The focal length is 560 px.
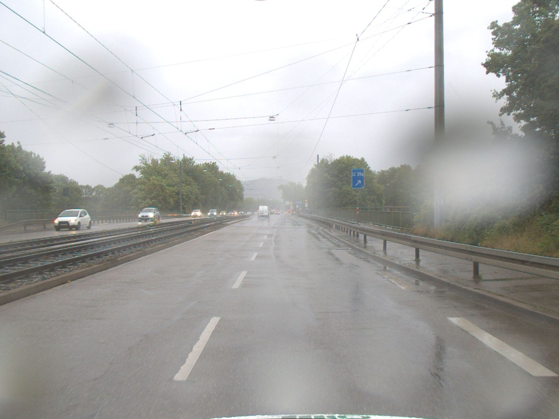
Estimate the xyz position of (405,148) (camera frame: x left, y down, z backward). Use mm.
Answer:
(-6127, -2818, -27169)

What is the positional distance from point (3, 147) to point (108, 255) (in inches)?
1435

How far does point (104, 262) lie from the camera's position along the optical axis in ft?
45.9

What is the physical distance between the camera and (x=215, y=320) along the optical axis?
302 inches

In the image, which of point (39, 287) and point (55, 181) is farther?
point (55, 181)

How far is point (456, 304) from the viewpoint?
909 cm

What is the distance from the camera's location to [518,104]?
24.1 metres

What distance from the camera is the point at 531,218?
18.6 meters

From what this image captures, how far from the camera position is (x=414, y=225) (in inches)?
1192

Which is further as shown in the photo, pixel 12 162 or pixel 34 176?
pixel 34 176

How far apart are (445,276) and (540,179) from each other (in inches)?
515

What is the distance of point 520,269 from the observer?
32.0 ft

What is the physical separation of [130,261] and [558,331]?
11747 mm

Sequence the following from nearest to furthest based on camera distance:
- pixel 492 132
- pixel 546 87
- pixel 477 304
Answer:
1. pixel 477 304
2. pixel 546 87
3. pixel 492 132

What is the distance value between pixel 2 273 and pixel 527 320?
1084cm

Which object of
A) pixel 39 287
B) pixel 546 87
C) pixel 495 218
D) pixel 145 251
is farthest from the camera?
pixel 495 218

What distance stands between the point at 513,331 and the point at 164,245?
15.6m

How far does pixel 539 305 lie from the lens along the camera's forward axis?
840 centimetres

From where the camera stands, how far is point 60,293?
984cm

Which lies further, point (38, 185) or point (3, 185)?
point (38, 185)

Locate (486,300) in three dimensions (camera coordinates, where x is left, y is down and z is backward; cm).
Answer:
(-359, 151, -969)

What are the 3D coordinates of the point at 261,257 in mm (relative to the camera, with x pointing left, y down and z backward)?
(575, 1457, -18056)

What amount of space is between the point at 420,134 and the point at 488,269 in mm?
14925
